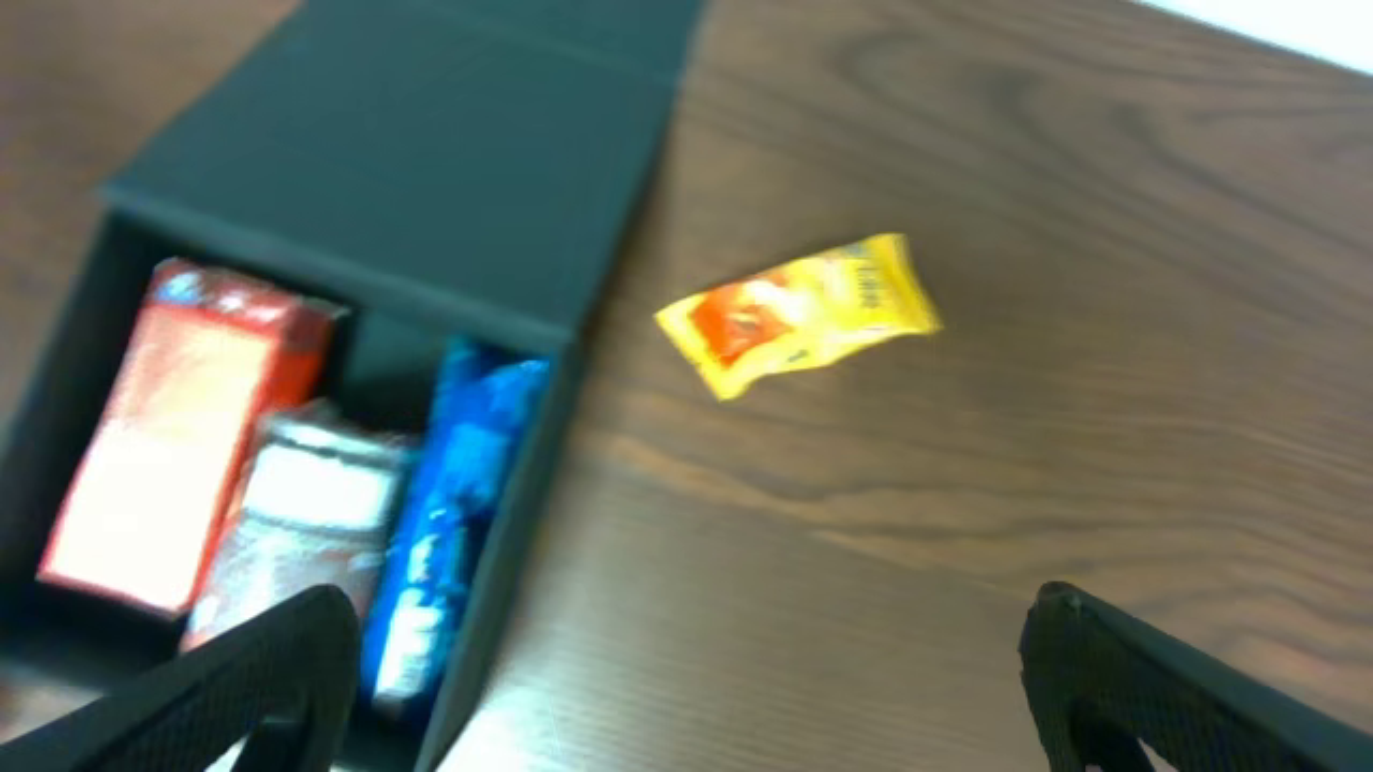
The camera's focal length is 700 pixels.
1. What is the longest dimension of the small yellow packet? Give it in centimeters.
12.3 cm
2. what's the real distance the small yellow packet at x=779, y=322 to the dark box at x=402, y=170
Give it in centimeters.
19.0 cm
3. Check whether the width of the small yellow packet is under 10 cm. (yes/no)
yes
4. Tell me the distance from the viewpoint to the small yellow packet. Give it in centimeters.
34.4 cm
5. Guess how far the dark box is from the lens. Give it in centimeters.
31.4 cm
